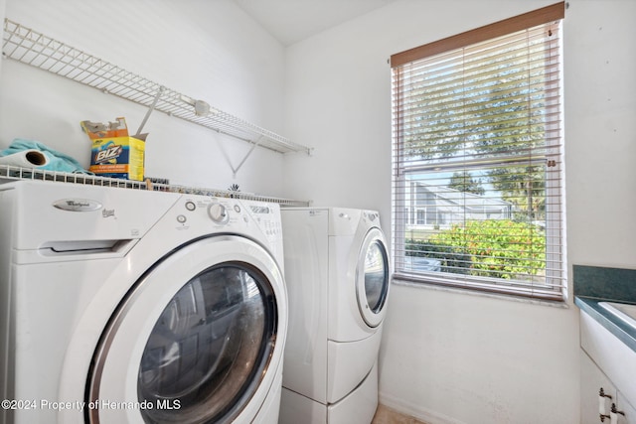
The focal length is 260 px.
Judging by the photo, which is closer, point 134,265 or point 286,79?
point 134,265

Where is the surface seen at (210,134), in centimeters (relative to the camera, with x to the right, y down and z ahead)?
(-70, -50, 167)

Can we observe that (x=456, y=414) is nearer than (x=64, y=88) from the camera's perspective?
No

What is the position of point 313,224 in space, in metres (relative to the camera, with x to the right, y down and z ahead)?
(-0.02, 0.06, 1.26)

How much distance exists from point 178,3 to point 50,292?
1.71 metres

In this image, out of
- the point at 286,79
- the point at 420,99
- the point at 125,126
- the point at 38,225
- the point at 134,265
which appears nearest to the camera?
the point at 38,225

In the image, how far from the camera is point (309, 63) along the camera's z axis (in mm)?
2191

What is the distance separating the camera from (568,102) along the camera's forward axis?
132cm

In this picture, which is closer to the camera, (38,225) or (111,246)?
(38,225)

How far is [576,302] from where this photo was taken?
4.11ft

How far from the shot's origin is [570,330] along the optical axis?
4.22ft

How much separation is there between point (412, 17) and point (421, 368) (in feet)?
7.56

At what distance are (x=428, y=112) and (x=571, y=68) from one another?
69cm

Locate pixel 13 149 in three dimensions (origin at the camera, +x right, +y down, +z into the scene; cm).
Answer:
(-103, -21, 88)

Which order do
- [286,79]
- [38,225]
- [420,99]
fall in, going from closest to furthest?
[38,225]
[420,99]
[286,79]

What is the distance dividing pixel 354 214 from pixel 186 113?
111 centimetres

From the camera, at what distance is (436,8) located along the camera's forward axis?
5.46 ft

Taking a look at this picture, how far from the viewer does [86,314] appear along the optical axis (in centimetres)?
49

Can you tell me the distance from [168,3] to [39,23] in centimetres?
65

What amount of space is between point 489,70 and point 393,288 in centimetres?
146

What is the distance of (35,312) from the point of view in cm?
45

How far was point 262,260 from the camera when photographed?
0.82m

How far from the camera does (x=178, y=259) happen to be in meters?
0.61
